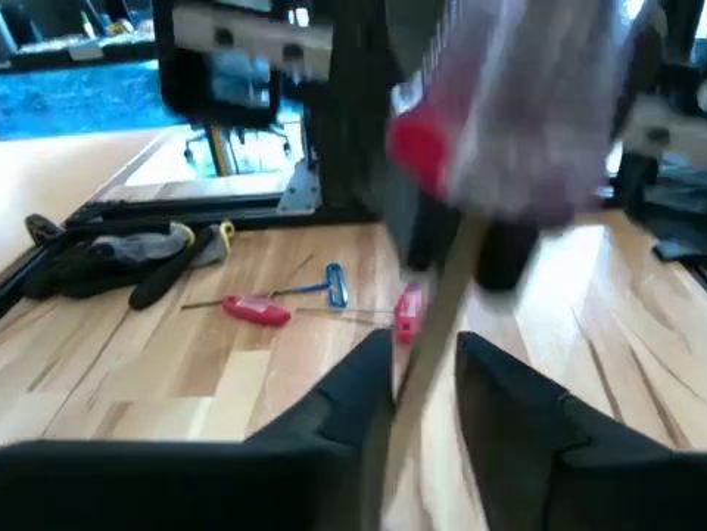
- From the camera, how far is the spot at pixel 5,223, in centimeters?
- around 73.5cm
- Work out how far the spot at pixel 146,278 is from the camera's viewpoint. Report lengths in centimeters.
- around 54.3cm
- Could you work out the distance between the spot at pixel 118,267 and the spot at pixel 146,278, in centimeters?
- around 3.7cm
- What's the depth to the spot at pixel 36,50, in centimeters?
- around 182.6cm
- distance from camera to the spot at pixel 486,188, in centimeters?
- around 6.8cm
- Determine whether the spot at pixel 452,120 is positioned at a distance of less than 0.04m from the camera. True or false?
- false
